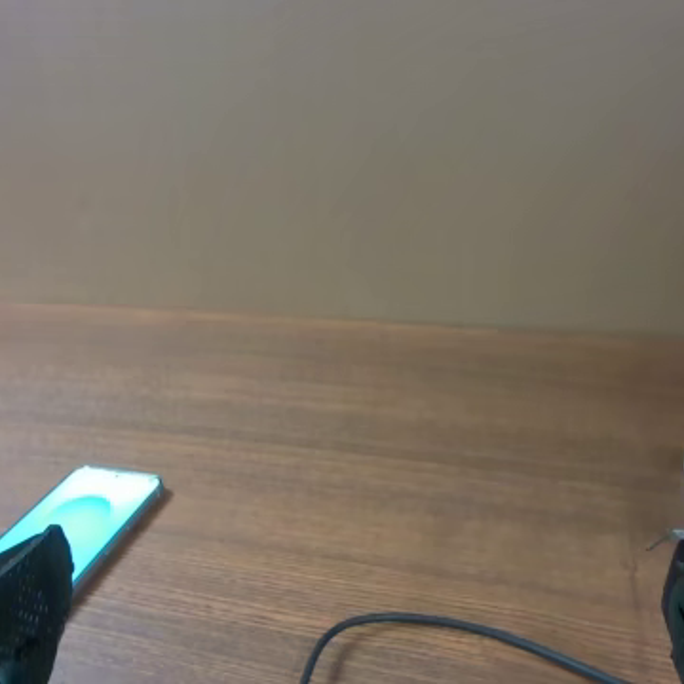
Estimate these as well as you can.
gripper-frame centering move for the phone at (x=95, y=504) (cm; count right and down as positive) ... -17.3, 18.2
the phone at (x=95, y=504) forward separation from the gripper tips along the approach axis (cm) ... 23.4
